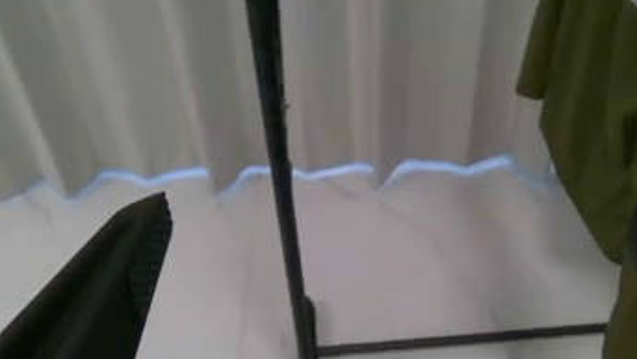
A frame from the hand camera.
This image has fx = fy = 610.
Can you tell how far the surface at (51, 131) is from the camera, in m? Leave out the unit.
1.51

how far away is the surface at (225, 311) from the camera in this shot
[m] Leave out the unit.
1.31

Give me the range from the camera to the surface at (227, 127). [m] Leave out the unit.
1.56

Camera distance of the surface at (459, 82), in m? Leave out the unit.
1.47

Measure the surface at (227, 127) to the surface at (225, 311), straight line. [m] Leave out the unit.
0.49

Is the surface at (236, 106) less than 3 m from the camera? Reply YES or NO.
YES

